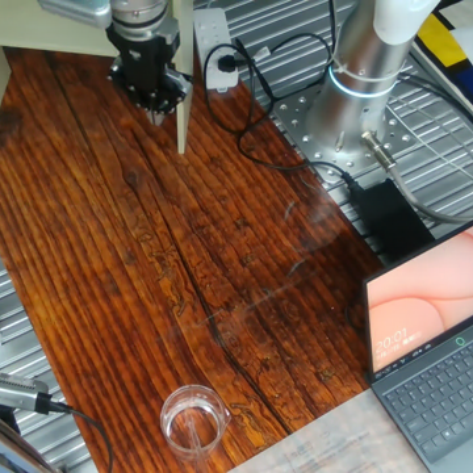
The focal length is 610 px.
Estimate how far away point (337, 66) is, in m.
1.067
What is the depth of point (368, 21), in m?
0.946
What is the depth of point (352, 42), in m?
1.000
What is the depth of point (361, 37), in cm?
97.8
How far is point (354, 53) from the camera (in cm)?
101.1
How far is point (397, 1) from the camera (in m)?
0.882
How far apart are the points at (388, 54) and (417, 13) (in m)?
0.084
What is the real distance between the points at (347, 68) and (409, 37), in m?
0.113
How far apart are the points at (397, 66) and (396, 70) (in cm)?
1.0
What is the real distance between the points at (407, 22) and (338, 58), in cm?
14.6
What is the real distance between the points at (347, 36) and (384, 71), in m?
0.088
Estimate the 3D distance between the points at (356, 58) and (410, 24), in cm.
10.4
